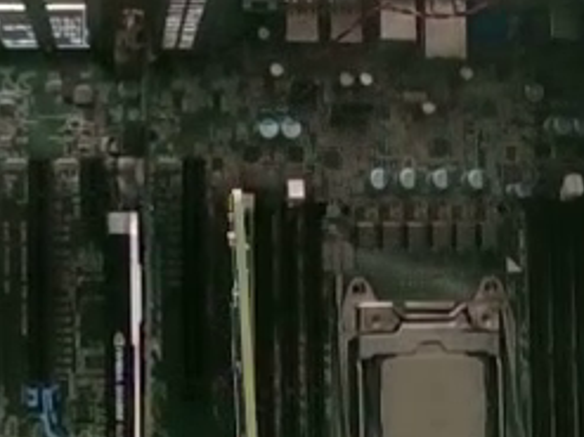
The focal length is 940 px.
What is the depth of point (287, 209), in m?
0.378
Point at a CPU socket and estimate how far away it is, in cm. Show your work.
Location: (422, 364)
Opposite edges: (345, 408), (506, 397)
Size in pixels = sqrt((506 - 345)^2 + (408 - 397)^2) = 161 px
Actual size ≈ 6.6 cm
Distance from the camera = focal length * actual size / size in pixels = 940 * 6.6 / 161 = 38.5 cm
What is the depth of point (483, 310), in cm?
38.3
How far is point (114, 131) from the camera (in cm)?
38.0
